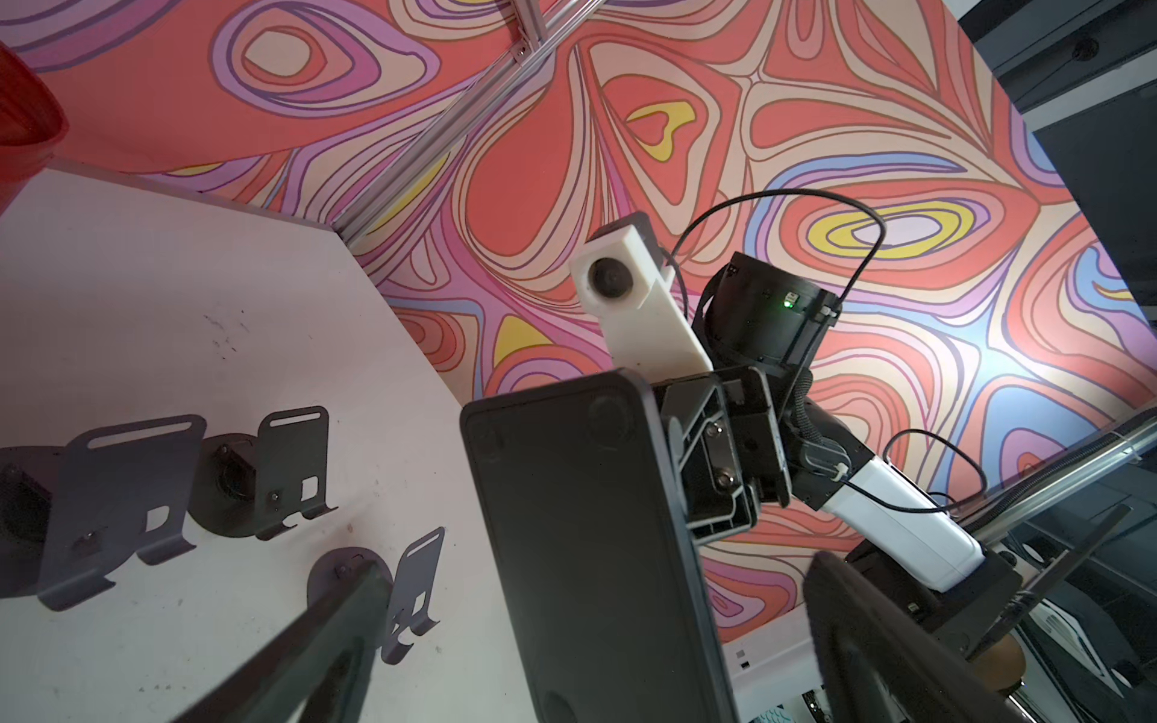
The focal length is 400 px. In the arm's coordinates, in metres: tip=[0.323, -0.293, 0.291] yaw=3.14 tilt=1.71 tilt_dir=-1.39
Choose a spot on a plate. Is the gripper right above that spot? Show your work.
Plate: pixel (601, 501)
Going straight down, the gripper lands: below the picture
Offset right in the picture ≈ -0.001 m
Offset up in the picture ≈ 0.022 m
Picture right, in the arm's axes = (cos(yaw), sin(yaw)) = (cos(3.14), sin(3.14)) = (-1.000, 0.002)
Picture up, in the arm's axes = (-sin(yaw), cos(yaw)) = (-0.002, -1.000)
Move = offset right × picture right + offset up × picture up = -0.001 × (-1.000, 0.002) + 0.022 × (-0.002, -1.000) = (0.001, -0.022) m
New position = tip + move = (0.323, -0.293) + (0.001, -0.022) = (0.324, -0.315) m
Distance to move = √(0.001² + (-0.022)²) = 0.022 m
Lined up (within 0.02 m)? 0.022 ≥ 0.02, so no
